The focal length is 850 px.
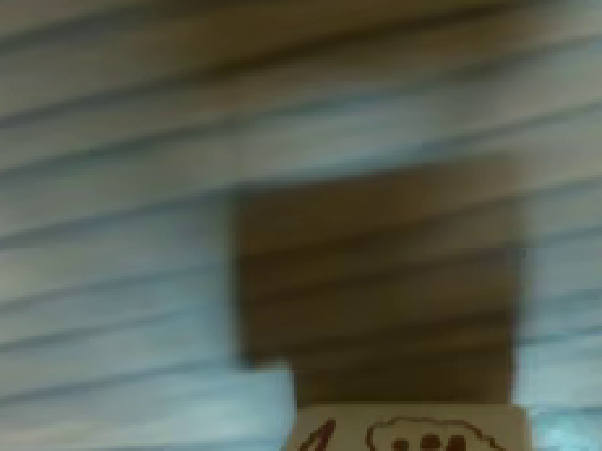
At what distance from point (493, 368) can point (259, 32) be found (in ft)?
0.17

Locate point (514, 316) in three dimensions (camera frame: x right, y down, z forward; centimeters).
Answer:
(2.7, 1.1, 10.3)

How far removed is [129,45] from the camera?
0.09 metres

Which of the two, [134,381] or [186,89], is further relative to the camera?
[134,381]

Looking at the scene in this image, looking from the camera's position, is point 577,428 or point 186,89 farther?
point 577,428

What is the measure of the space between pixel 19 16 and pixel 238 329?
4.3 cm

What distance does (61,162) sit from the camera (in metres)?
0.10

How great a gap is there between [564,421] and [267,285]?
4.5cm

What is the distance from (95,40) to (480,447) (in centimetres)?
6.0

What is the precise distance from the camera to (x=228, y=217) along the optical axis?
9.9 centimetres

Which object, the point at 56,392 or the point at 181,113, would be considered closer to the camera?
the point at 181,113

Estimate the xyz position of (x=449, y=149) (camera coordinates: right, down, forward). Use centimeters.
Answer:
(1.7, -0.8, 9.3)

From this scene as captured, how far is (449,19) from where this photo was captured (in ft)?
0.28

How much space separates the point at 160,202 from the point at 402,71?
0.102ft

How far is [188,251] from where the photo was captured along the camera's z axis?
0.332ft

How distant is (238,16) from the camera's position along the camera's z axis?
3.42 inches

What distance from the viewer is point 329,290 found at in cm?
10.3

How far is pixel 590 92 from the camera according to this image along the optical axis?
0.289ft

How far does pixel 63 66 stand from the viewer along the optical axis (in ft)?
0.30

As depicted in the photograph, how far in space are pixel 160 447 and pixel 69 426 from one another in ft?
0.04

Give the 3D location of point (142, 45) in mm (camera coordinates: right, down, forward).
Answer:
(-16, -18, 89)
